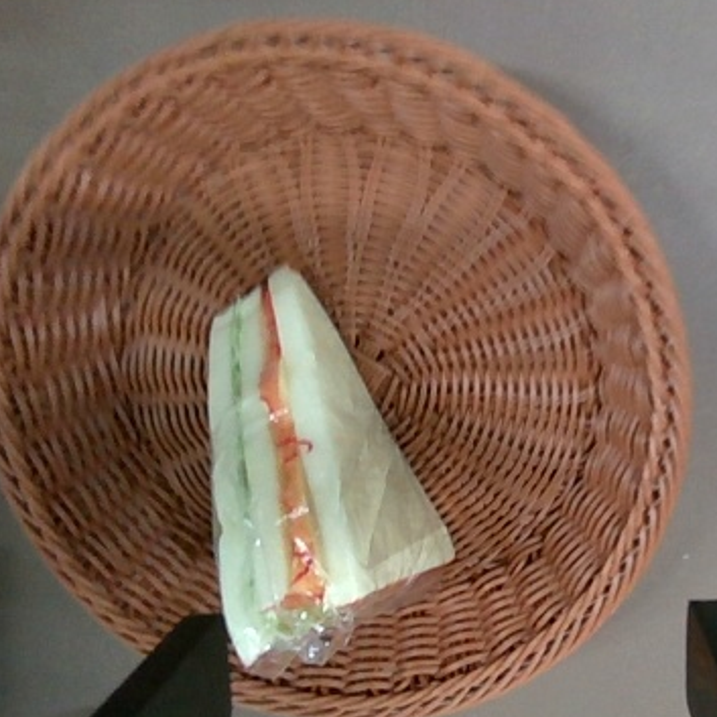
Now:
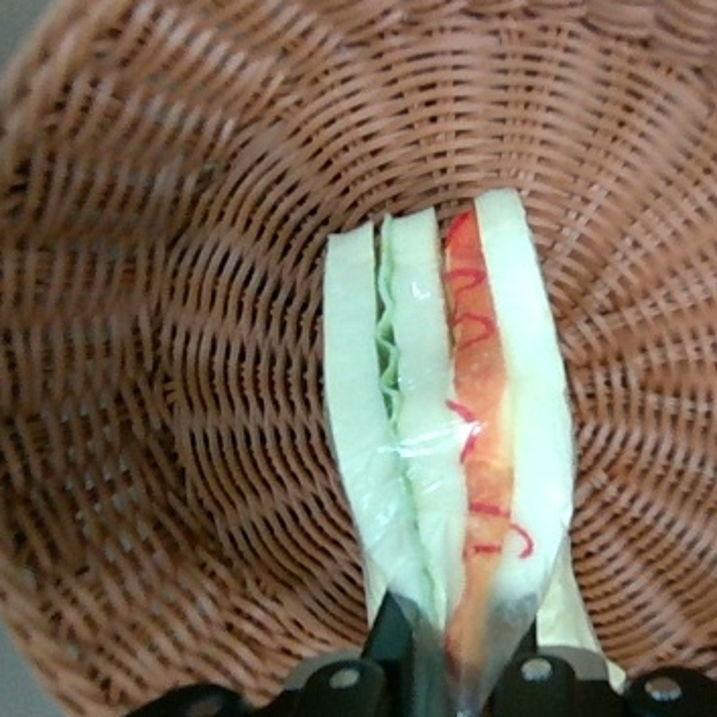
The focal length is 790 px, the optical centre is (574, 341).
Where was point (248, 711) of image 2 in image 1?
on the gripper
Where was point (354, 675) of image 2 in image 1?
on the gripper
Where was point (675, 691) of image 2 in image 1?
on the gripper
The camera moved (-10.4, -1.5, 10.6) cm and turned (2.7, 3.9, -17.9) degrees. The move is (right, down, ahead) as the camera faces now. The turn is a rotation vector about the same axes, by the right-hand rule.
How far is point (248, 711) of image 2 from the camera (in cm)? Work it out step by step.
In image 1: it moves with the camera, so can't triangulate
Depth by eye ≈ 11.3 cm
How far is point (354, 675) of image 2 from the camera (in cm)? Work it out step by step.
In image 1: it moves with the camera, so can't triangulate
Depth by eye ≈ 11.5 cm
